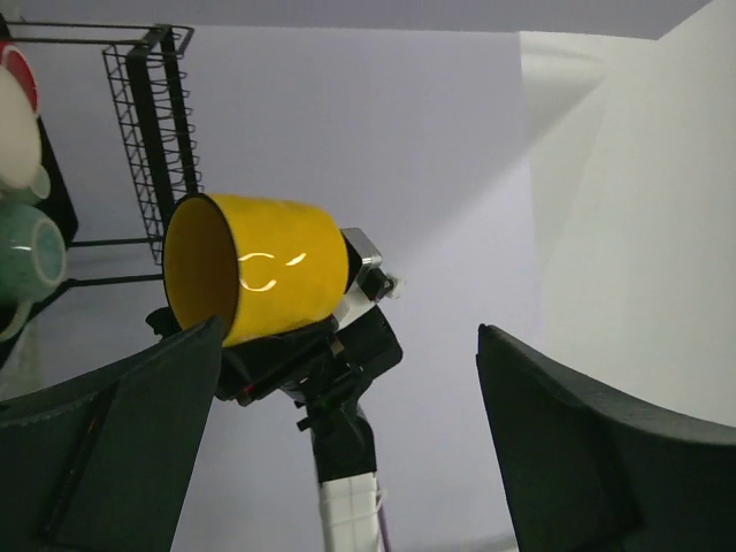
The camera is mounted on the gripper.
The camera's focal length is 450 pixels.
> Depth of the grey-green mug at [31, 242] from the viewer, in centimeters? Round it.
44cm
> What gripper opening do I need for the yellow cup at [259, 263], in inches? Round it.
3in
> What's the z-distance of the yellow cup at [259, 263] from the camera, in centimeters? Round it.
23cm
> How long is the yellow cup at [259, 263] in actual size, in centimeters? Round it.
12cm
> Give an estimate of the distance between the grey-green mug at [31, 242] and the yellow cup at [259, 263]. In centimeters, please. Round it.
35cm
